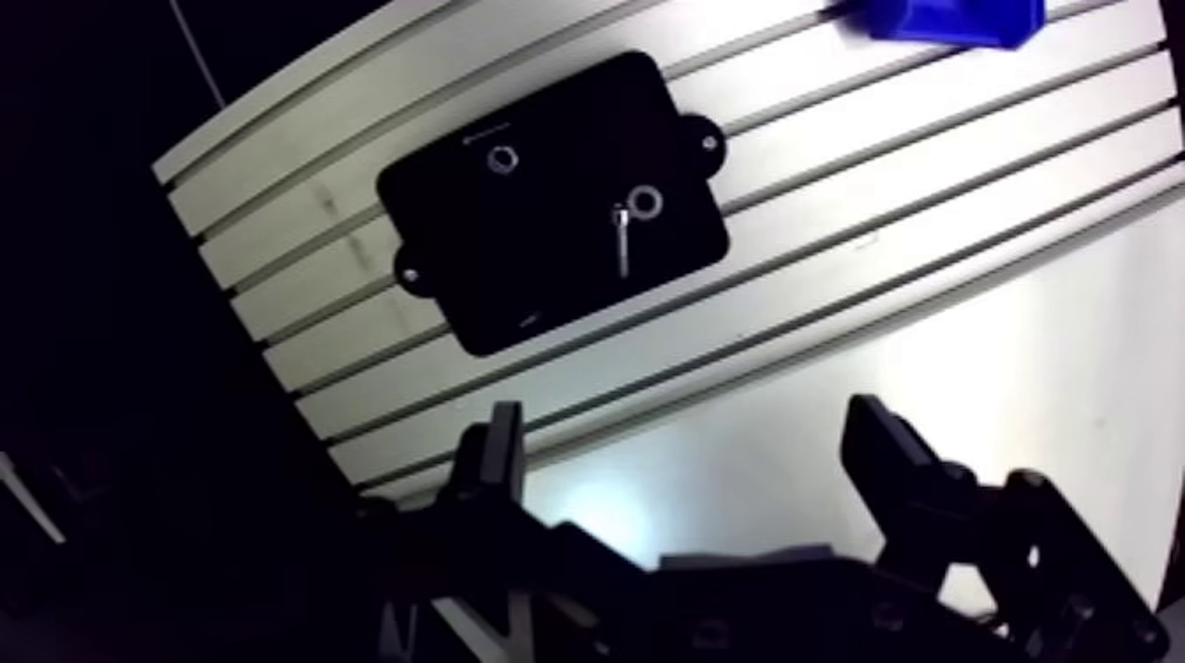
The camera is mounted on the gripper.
Q1. If I'm looking through this camera, how far away is the small silver bolt, in cm? No need to be exact. Spell it out.
A1. forty-four centimetres

Q2. Width across the black tray, please. [cm] No need to be exact. Spell it out.
A2. fifteen centimetres

Q3. what length is the black tray
[cm] No need to be exact. Spell it out.
A3. twenty-four centimetres

Q4. Checking: how far is the small silver bolt @ (623, 242) from the black tray @ (512, 265), in cm? No need to be exact. Spell it out.
A4. eight centimetres

